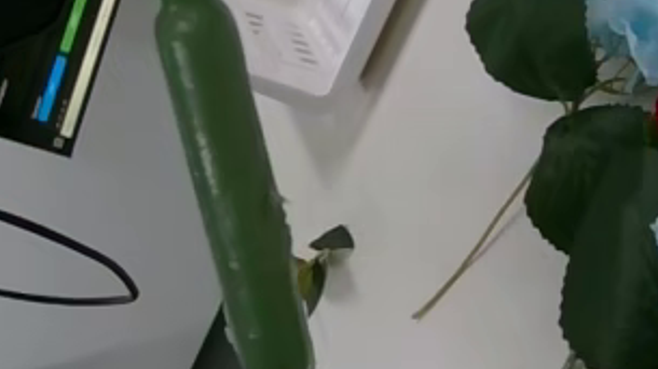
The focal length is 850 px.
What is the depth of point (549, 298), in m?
0.484
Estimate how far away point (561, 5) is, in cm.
43.2
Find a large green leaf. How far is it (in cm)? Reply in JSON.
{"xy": [533, 22], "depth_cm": 44.1}
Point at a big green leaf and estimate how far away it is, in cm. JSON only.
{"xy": [572, 158], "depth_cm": 42.9}
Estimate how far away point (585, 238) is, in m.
0.360
